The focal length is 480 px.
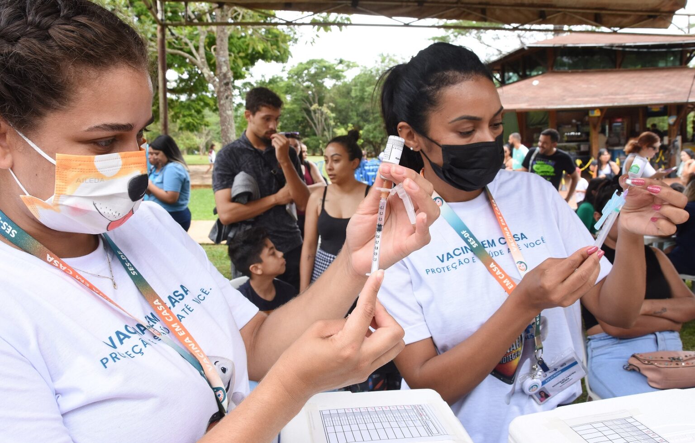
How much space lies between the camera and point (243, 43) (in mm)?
13742

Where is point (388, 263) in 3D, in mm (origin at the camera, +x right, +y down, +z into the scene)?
(109, 111, 1275)

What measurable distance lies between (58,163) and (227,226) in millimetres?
3099

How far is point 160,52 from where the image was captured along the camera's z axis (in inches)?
225

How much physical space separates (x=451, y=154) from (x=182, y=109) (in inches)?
624

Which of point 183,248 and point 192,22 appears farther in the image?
point 192,22

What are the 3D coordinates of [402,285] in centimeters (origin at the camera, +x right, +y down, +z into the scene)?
(18, 22, 162)

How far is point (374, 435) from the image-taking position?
3.98 ft

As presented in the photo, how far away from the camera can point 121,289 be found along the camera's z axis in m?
1.15

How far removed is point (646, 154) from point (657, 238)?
2.30 m

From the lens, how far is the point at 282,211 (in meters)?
4.17

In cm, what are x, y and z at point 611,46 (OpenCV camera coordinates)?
(937, -620, 1720)

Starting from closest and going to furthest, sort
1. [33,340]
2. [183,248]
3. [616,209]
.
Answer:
[33,340] < [183,248] < [616,209]

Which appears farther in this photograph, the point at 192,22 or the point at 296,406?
the point at 192,22

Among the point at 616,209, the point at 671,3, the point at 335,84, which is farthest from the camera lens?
the point at 335,84

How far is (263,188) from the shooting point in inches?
159

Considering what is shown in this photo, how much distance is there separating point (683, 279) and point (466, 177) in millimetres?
4308

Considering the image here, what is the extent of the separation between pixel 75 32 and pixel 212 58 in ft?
49.5

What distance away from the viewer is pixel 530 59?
19141mm

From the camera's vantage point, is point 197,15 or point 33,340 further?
point 197,15

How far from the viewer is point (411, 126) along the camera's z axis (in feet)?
5.97

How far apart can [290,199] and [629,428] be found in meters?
3.05

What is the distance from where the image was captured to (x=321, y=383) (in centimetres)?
95
